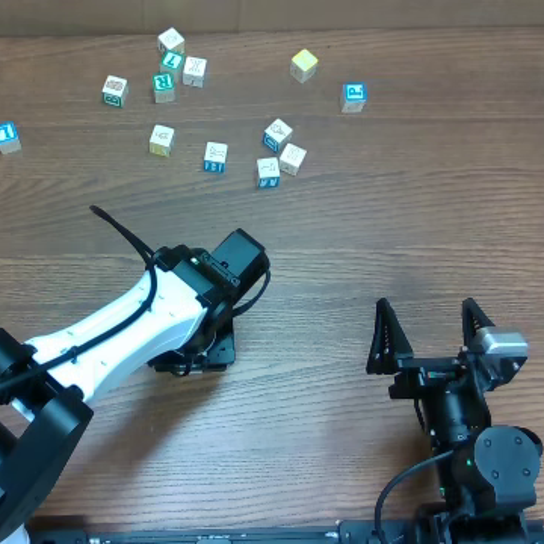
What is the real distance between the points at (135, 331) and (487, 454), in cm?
32.4
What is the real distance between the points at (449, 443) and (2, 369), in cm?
45.0
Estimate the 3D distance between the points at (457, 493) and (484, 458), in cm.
8.3
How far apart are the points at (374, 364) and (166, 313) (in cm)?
27.5
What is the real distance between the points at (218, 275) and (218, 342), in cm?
17.6
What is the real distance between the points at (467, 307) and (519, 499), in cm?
23.8
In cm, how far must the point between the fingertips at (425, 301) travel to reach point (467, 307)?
4.9
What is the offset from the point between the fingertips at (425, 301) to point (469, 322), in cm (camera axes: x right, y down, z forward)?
5.0, 2.3, 0.5
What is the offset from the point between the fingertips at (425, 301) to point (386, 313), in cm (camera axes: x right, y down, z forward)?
-5.0, 1.2, -2.3
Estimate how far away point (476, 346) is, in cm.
75.8
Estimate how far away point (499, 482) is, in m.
0.58
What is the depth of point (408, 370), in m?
0.69
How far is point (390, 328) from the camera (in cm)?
71.0
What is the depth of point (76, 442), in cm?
46.2
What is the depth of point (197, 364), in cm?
77.8
